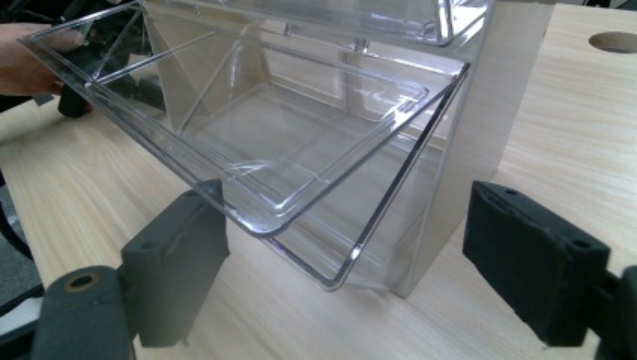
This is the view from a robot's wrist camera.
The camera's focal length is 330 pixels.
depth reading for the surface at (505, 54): 13.2 cm.
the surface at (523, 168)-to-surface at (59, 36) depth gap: 6.1 cm.
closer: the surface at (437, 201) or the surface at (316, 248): The surface at (437, 201).
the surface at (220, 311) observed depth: 19.7 cm.
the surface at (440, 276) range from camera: 19.1 cm.
